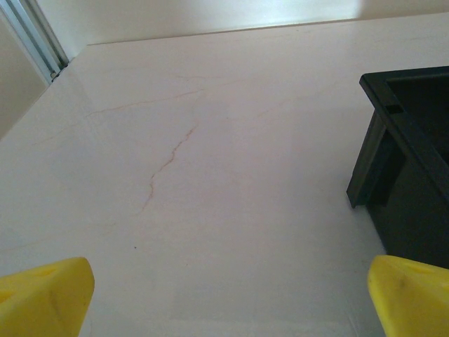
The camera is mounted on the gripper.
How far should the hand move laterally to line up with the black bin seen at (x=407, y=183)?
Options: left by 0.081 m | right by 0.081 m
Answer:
right by 0.081 m
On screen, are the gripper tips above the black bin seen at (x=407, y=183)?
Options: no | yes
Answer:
no
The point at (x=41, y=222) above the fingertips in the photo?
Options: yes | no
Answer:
yes
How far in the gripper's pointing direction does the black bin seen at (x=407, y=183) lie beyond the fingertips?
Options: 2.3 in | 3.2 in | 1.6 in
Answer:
1.6 in
